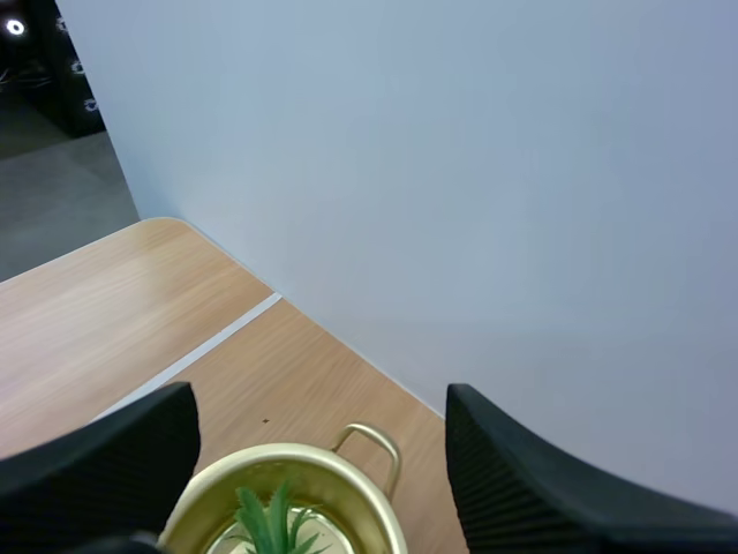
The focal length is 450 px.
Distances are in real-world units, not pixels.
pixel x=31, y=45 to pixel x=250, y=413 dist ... 235.7 cm
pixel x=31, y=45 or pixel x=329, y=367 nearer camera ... pixel x=329, y=367
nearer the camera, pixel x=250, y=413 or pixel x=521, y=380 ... pixel x=521, y=380
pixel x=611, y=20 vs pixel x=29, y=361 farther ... pixel x=29, y=361
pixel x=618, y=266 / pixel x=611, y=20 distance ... 11.7 cm
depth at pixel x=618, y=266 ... 23.5 cm
